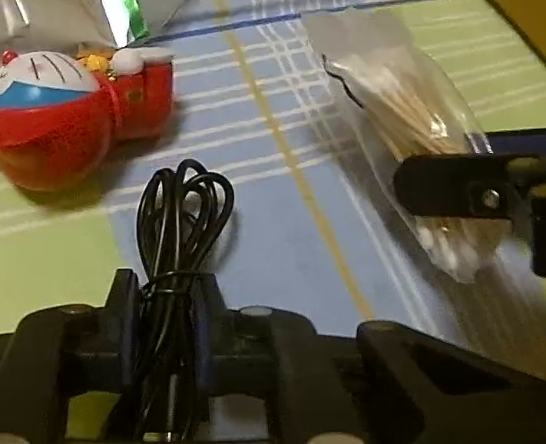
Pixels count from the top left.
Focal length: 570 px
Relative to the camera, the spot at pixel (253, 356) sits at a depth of 9.9 cm.
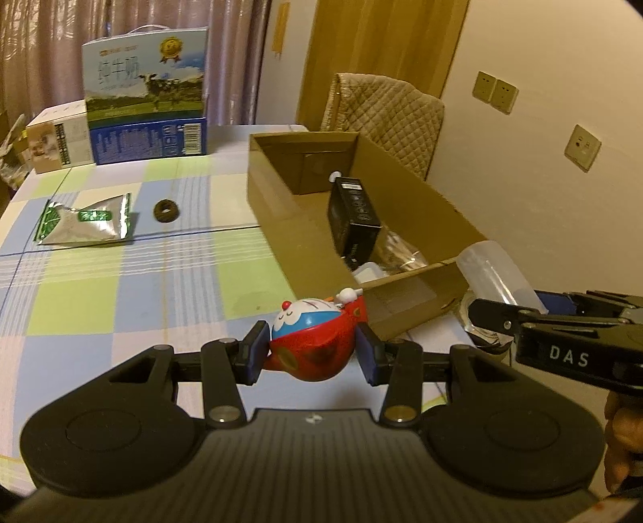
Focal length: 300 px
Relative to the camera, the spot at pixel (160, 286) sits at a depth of 36.6 cm.
